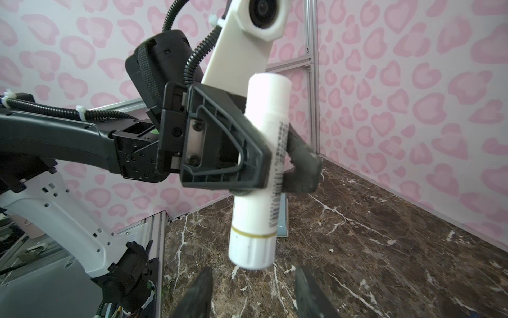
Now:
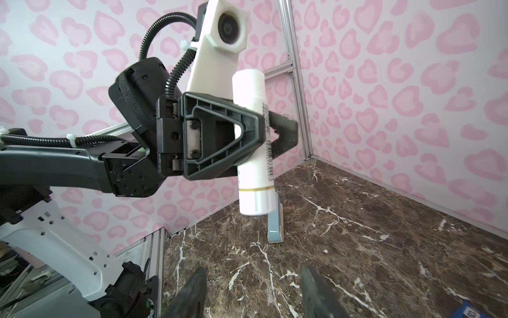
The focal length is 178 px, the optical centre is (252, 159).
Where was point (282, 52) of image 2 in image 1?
[302, 45]
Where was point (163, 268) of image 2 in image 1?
[164, 251]
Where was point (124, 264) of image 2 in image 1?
[128, 244]
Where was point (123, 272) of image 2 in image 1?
[127, 252]
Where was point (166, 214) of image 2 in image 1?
[168, 198]
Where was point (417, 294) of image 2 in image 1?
[424, 301]
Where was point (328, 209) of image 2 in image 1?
[334, 209]
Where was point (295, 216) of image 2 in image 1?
[301, 212]
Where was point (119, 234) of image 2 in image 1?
[120, 212]
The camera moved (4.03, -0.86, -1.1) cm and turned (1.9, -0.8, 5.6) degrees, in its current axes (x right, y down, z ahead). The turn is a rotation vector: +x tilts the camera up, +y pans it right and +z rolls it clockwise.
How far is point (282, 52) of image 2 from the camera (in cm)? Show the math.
In image 1: (302, 45)
Lens distortion: small, but non-square pixels can throw off triangulation
Depth by eye ≈ 73.1 cm
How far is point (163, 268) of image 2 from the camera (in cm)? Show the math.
In image 1: (164, 251)
Lens distortion: small, but non-square pixels can throw off triangulation
Depth by eye ≈ 54.5 cm
